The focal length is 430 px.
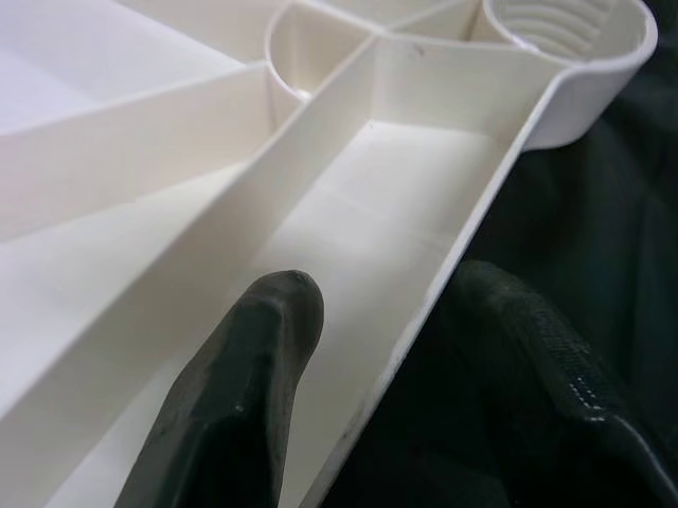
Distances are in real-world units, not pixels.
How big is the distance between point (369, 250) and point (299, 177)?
36 mm

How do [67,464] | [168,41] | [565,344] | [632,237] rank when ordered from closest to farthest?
[565,344] < [67,464] < [632,237] < [168,41]

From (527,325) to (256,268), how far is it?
9.3 centimetres

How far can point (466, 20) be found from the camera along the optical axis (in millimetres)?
174

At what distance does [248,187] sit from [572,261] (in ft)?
0.35

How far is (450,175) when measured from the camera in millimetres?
163

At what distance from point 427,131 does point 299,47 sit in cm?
6.0

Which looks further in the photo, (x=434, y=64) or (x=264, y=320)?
(x=434, y=64)

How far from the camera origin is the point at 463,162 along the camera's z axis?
166mm

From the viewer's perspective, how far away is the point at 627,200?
154 mm

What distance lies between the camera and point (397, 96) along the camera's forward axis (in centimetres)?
16.7

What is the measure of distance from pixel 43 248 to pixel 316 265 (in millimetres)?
89

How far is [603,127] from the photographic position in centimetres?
17.1

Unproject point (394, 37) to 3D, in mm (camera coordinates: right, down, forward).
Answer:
(18, -74, 147)

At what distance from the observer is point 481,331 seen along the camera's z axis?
0.08m

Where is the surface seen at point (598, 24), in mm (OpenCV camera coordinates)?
(103, -92, 171)

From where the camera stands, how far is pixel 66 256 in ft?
0.46

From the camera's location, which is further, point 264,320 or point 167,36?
point 167,36

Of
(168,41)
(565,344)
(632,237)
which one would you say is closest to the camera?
(565,344)

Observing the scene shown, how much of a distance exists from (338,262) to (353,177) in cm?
3.9

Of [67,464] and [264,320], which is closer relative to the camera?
[264,320]

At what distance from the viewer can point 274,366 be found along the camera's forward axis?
0.206 feet

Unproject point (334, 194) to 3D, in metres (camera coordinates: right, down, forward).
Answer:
(-0.003, -0.022, 0.158)
